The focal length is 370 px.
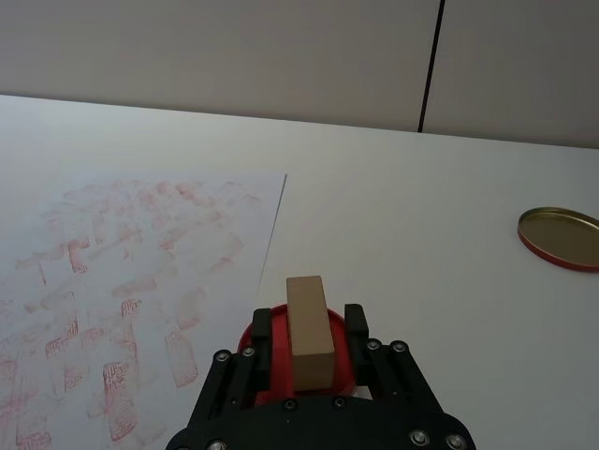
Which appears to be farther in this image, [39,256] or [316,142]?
[316,142]

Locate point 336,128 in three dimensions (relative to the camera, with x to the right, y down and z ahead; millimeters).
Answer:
(41, -112, 431)

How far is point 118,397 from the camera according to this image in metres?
0.191

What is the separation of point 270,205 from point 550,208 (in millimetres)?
227

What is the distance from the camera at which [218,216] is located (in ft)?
0.991

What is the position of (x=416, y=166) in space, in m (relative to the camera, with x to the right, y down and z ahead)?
(0.112, -0.057, 0.356)

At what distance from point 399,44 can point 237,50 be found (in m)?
0.190

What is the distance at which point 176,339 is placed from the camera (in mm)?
218

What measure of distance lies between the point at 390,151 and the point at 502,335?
0.219 meters

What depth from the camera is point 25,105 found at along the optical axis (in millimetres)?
488

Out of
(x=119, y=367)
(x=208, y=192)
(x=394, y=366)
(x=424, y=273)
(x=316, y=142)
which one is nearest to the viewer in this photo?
(x=394, y=366)

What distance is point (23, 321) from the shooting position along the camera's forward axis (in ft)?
0.747

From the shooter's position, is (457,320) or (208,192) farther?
(208,192)

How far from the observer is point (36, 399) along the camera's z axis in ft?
0.629

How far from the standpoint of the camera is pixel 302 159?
36.9cm

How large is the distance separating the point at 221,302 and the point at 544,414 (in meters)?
0.188

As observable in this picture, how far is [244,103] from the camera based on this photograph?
47.5 centimetres

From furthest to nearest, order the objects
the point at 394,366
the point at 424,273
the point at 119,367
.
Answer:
the point at 424,273, the point at 119,367, the point at 394,366

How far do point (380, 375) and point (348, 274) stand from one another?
0.125 metres

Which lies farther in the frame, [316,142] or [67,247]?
[316,142]

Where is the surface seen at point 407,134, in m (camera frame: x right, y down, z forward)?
(0.120, -0.102, 0.416)

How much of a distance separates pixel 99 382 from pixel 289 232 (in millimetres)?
157

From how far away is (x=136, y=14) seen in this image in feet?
1.476
